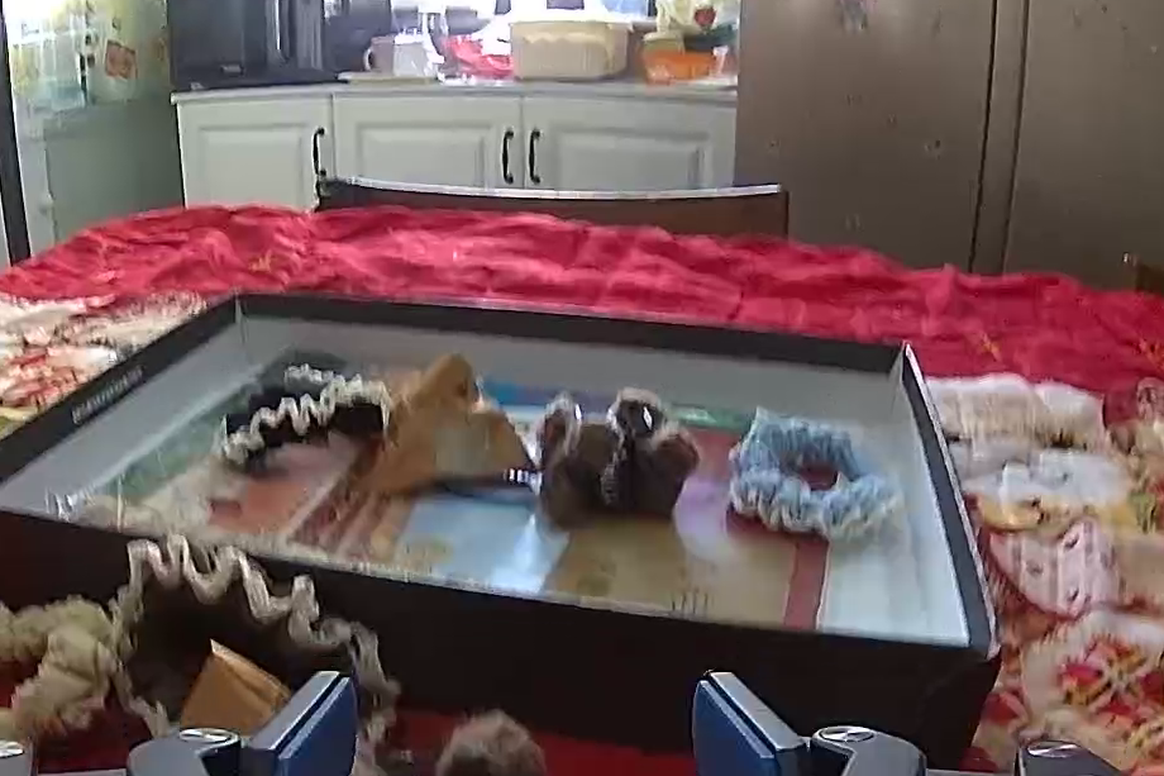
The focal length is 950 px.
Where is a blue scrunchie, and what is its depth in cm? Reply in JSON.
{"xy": [776, 456], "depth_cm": 32.8}
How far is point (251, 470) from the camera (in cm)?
35.0
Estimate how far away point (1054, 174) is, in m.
1.236
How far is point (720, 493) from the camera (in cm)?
33.2
